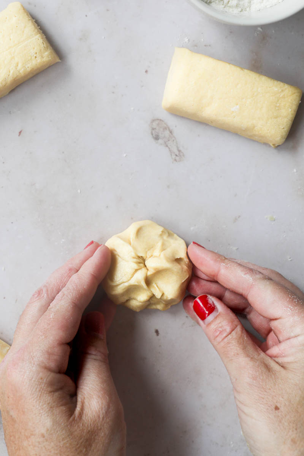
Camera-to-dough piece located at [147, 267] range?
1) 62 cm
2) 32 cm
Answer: 2
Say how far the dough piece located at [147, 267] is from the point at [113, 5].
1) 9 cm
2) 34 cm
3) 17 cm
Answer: 3
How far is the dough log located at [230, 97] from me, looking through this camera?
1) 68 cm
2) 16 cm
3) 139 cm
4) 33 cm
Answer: 4
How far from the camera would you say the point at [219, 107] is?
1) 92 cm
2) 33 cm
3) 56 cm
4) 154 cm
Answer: 2
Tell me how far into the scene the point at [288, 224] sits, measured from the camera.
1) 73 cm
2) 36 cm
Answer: 2
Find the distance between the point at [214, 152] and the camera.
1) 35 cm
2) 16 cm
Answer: 1
